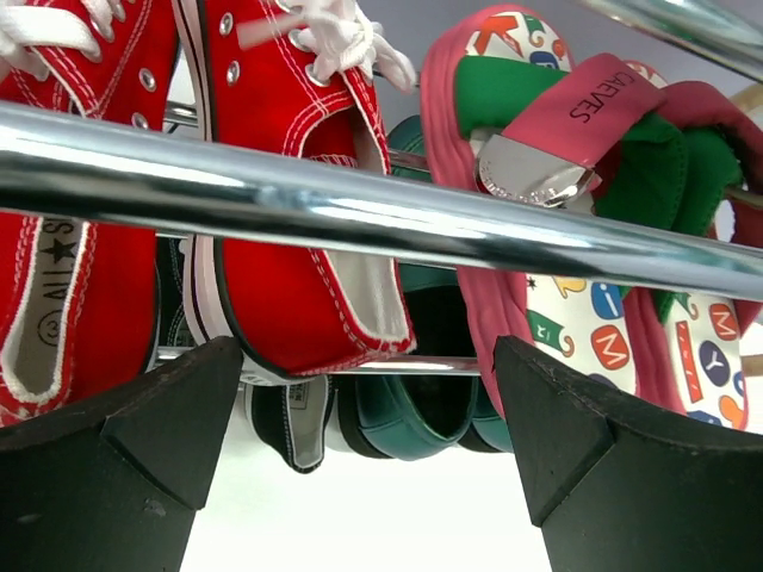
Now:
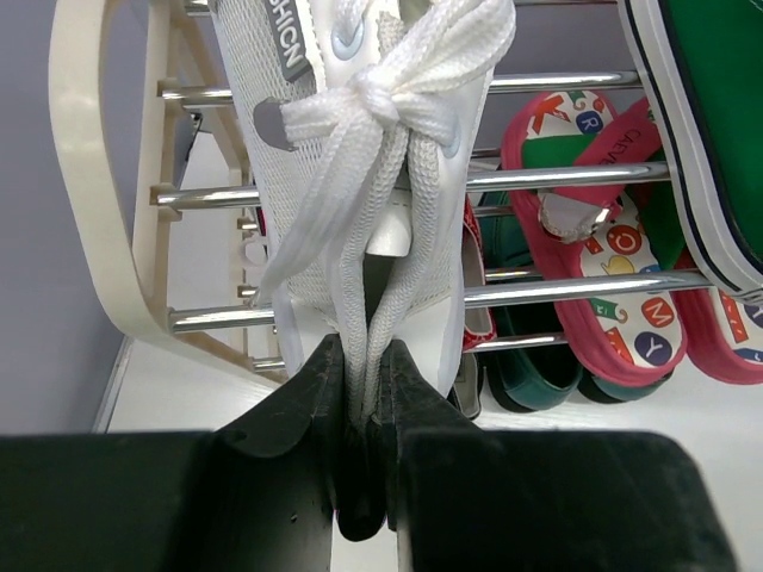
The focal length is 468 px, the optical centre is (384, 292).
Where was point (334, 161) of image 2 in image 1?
out of view
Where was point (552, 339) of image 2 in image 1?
[455, 366]
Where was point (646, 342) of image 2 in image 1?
hidden
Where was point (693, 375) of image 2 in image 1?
hidden
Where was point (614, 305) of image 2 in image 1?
[559, 328]
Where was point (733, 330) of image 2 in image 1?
[689, 384]
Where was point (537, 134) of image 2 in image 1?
[480, 54]
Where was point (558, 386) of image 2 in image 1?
[441, 434]
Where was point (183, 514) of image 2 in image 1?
on the gripper
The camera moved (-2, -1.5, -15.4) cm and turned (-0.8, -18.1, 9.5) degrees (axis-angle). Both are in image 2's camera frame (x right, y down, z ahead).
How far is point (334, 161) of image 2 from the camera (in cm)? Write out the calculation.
Same point in image 1: out of view, so can't triangulate
Depth ≈ 10.3 cm
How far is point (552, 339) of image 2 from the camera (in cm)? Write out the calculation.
Same point in image 1: (455, 366)
Lens distortion: small
Corrected for the turn = (455, 366) rotated by (0.8, 18.1, -9.5) degrees = (631, 340)
Shift in x = 631 − 552 = 79 px
Pixels from centre = 631 − 384 = 247 px
Depth = (focal length × move right − pixels from centre × move ahead) / shift = (468 × (-2) − 247 × (-15.4)) / 79 = (-936 − (-3803.8)) / 79 = 2867.8 / 79 = 36.3 cm
